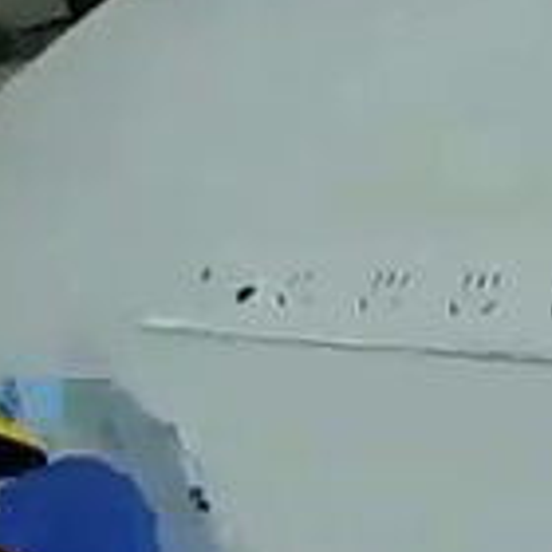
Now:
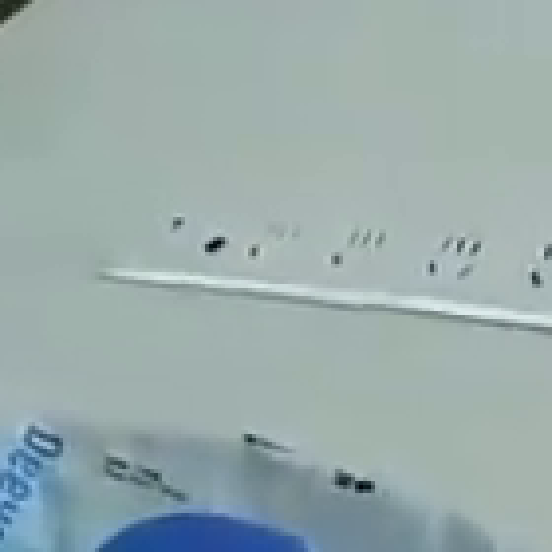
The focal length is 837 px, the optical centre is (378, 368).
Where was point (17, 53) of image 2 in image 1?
[37, 102]
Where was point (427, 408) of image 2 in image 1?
[452, 446]
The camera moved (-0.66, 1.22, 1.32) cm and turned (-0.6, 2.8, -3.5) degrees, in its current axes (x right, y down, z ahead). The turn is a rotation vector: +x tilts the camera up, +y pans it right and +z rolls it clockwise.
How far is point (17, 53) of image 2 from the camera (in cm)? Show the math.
Same point in image 1: (37, 102)
Lens distortion: too large to triangulate
Estimated depth ≈ 68.6 cm
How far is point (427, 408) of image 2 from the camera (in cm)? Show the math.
Same point in image 1: (452, 446)
Lens distortion: small
Without the rotation = (452, 446) rotated by (0.6, -2.8, 3.5) degrees = (406, 440)
Disparity in y = 440 − 408 = 32 px
Pixels from centre = 440 − 368 = 72 px
Depth = (focal length × move down − pixels from centre × move ahead) / disparity = (837 × 1.22 − 72 × 1.32) / 32 = (1021.14 − 95.04) / 32 = 926.1 / 32 = 28.9 cm
